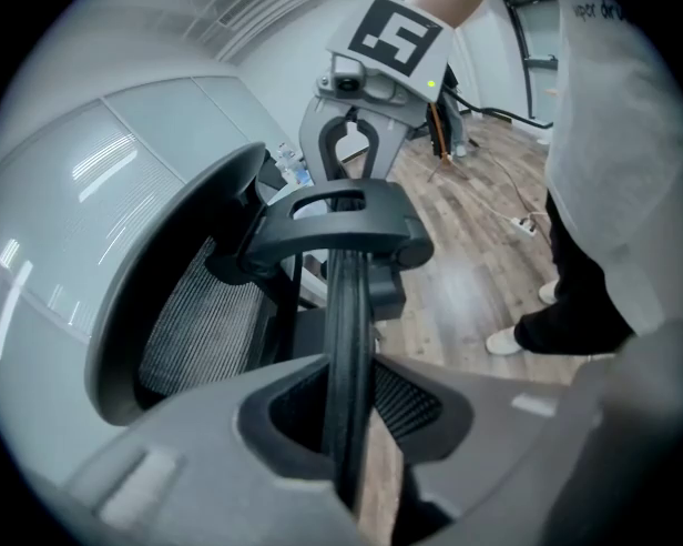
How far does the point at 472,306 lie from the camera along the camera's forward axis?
0.84 m

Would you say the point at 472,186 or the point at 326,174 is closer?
the point at 326,174

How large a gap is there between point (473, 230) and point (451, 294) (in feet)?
1.88

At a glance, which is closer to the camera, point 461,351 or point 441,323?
point 461,351

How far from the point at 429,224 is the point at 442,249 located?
29.9 centimetres

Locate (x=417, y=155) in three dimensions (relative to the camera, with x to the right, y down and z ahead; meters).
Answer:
(1.106, -1.713, 2.032)

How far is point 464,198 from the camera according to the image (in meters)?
1.25

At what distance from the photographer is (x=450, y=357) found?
765mm

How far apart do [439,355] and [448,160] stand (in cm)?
181.5

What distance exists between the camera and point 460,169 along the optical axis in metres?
1.45

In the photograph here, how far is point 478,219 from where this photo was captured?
1.08 meters

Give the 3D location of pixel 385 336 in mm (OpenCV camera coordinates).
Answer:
(289, 421, 1043)

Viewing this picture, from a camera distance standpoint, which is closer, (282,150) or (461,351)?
(461,351)

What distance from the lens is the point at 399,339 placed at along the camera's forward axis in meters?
0.99

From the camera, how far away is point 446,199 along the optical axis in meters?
1.36

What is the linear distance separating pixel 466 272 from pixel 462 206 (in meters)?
0.67

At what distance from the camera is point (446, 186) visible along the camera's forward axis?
4.707ft
